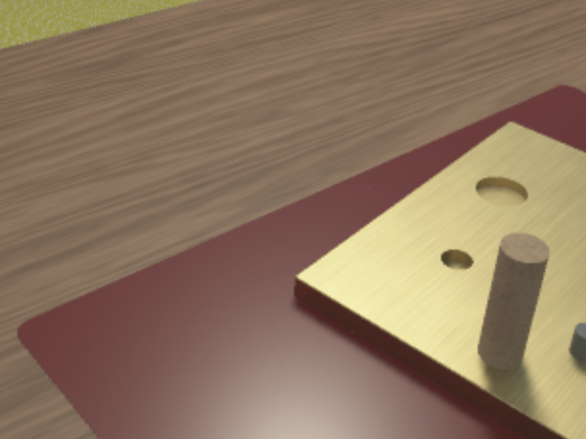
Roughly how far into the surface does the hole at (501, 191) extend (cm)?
0.6
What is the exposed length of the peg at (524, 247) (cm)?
5.8
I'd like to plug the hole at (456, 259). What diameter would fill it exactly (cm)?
1.6
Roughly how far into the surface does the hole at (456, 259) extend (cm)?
0.7
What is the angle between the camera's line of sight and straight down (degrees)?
53
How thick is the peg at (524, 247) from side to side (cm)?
2.0
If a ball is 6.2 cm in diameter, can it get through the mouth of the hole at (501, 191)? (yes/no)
No
